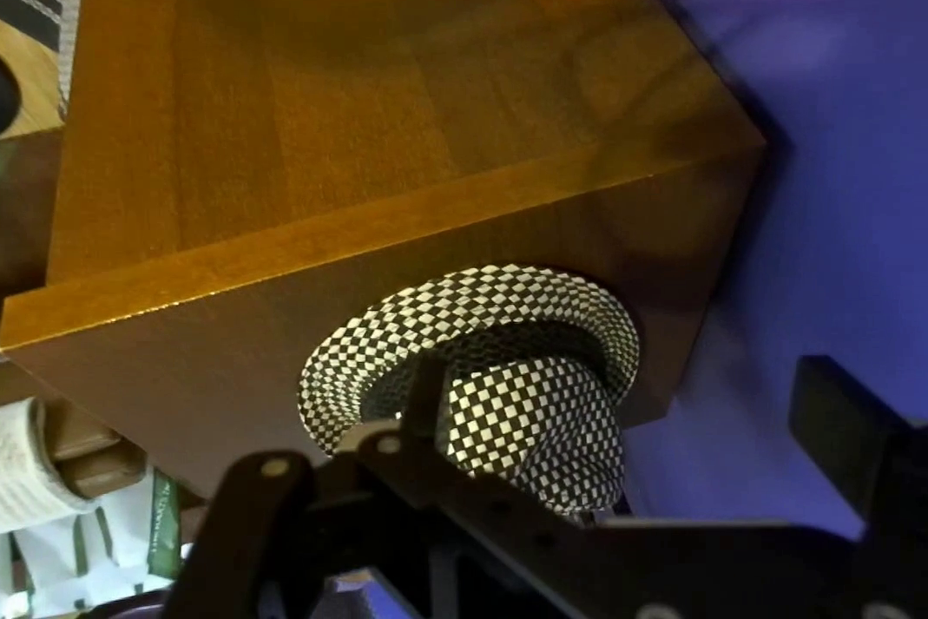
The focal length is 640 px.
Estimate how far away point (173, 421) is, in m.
0.389
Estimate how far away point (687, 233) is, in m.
0.403
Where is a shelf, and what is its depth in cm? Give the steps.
Pixel: (376, 123)
Opposite edges: (50, 245), (729, 245)
Span in the image = 729 - 50 = 679 px
True span ~ 40.4 cm
Depth = focal length * true span / span in the image = 640 * 40.4 / 679 = 38.1 cm
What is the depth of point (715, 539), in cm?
9.4
